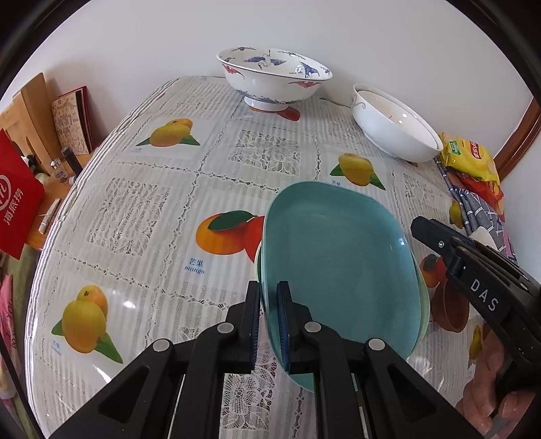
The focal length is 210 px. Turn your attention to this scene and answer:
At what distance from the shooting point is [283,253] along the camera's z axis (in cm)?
15.3

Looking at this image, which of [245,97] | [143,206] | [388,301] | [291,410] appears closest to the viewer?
[291,410]

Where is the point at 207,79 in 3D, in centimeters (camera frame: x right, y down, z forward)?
(-12.2, -31.6, 32.4)

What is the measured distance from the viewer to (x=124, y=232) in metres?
0.161

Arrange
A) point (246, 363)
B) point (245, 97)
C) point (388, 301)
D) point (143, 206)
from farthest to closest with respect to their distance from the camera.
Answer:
1. point (245, 97)
2. point (143, 206)
3. point (388, 301)
4. point (246, 363)

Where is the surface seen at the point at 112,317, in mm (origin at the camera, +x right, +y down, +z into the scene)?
(-127, 67, 126)

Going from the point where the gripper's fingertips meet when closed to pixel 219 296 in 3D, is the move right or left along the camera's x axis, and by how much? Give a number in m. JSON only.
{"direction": "left", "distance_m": 0.036}

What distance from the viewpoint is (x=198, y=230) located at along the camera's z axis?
0.176 m

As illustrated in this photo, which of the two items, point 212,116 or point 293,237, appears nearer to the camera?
point 293,237

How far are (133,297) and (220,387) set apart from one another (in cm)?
12.7

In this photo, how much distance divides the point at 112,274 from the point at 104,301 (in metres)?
0.025

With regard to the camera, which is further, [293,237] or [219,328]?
[293,237]

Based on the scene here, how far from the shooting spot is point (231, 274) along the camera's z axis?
165 mm

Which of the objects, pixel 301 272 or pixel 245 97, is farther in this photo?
pixel 245 97

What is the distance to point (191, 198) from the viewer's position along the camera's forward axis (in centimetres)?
19.0

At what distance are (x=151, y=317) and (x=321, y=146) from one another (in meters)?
0.277

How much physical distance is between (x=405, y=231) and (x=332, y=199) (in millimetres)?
129

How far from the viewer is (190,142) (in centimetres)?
22.5

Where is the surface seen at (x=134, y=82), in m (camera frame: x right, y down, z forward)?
(-0.323, -0.374, 0.325)

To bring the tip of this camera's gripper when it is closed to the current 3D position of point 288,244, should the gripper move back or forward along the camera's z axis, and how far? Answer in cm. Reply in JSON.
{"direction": "forward", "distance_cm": 2.6}

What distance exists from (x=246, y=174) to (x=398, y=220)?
19.5 cm

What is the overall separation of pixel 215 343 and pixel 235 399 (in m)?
0.097

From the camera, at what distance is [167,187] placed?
0.191m

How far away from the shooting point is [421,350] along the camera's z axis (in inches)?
5.98

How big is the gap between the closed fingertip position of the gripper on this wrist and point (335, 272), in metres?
0.060

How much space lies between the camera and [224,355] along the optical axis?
0.217ft

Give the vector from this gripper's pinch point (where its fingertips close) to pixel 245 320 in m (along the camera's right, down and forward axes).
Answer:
(-0.009, 0.001, -0.048)
